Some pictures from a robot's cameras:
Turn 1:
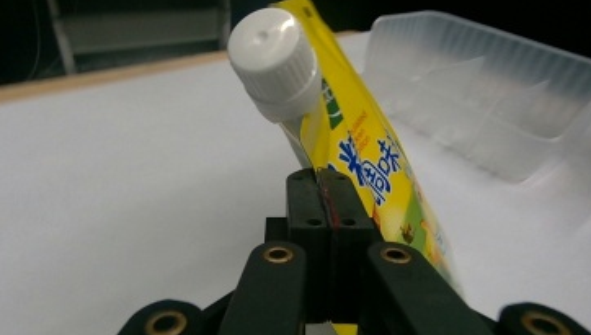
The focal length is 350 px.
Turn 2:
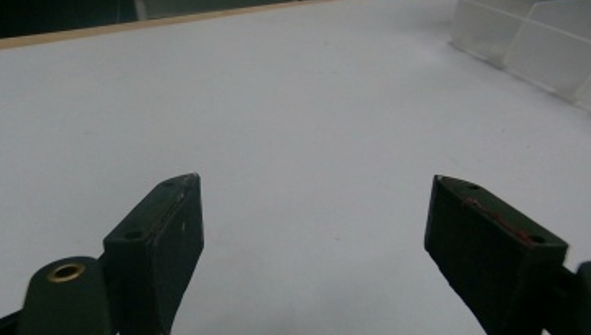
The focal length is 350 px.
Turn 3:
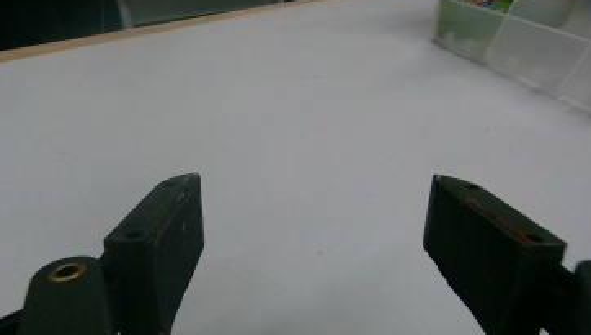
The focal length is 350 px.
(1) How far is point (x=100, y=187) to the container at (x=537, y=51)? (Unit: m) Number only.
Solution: 0.372
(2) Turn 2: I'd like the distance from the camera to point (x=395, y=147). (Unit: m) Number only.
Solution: 0.261
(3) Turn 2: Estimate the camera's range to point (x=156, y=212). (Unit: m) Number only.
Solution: 0.076
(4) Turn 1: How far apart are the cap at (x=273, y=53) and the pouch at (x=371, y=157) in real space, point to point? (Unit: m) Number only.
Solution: 0.075
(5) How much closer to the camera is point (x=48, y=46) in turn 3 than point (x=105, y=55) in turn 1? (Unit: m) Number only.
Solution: 1.151
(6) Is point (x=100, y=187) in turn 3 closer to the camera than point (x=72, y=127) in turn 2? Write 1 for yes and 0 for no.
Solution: 1
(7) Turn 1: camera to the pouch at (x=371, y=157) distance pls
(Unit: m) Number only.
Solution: 0.158
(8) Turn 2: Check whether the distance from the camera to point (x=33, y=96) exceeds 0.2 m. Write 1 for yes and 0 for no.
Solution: 1
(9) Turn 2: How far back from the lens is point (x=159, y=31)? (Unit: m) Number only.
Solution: 0.388
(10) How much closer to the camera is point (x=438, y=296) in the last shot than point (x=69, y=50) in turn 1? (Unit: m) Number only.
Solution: 1.225
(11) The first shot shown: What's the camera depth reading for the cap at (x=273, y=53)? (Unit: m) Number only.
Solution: 0.102
